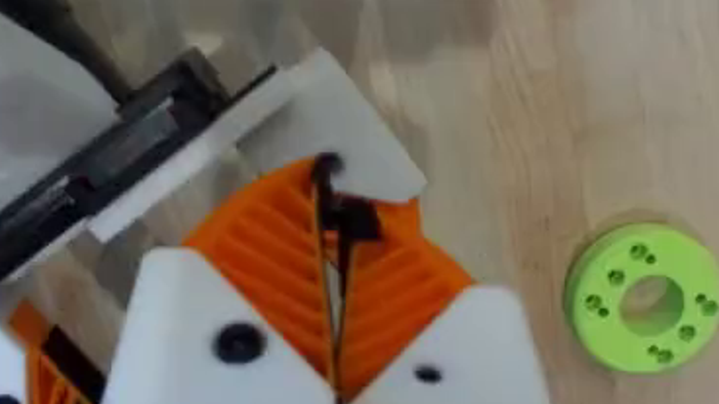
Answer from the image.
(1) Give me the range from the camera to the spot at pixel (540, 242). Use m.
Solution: about 0.424 m
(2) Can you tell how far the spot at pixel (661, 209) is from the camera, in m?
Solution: about 0.426 m
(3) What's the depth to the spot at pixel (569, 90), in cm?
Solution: about 40.2 cm
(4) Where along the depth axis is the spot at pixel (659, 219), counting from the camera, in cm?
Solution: about 42.7 cm
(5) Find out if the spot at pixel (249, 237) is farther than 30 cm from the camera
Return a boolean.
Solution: false
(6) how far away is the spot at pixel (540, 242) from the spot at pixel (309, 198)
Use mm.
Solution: about 269 mm
